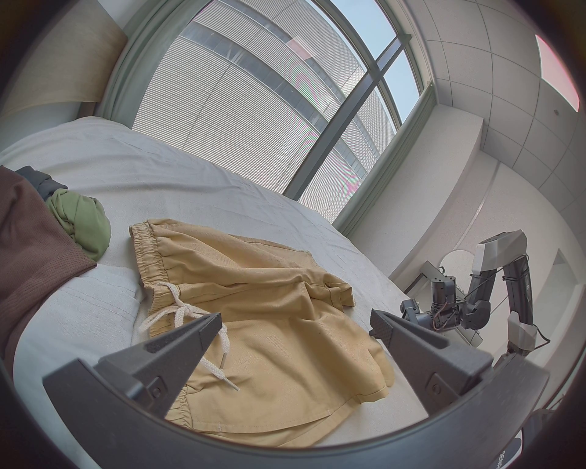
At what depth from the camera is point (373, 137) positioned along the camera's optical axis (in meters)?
1.49

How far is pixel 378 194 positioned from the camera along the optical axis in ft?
6.14

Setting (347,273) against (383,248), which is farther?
(383,248)

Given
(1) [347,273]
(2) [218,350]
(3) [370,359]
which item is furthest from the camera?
(1) [347,273]

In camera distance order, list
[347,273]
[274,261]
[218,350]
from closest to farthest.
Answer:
[218,350] < [274,261] < [347,273]

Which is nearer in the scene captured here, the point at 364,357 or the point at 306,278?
the point at 364,357

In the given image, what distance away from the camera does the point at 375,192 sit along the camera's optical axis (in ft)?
6.04

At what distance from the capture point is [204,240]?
0.24 metres

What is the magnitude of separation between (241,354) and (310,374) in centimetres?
9.9

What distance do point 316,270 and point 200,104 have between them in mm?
1134

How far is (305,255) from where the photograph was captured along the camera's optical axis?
50.0cm

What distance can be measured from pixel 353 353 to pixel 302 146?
4.661ft

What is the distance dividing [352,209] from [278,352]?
1859mm

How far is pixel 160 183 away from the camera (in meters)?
0.32

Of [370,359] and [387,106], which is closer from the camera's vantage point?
[370,359]

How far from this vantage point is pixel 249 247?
291 mm

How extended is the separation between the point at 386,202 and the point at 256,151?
5.543 feet

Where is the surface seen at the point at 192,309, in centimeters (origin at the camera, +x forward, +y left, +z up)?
(13.9, 10.6, -7.9)

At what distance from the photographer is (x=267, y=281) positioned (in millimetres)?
217

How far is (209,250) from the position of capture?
20.9 centimetres

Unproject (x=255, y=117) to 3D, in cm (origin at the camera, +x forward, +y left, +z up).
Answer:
(93.0, 25.7, 82.0)

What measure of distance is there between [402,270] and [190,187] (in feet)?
8.41

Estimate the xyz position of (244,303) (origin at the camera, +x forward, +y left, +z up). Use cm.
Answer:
(19.9, 6.5, -9.3)
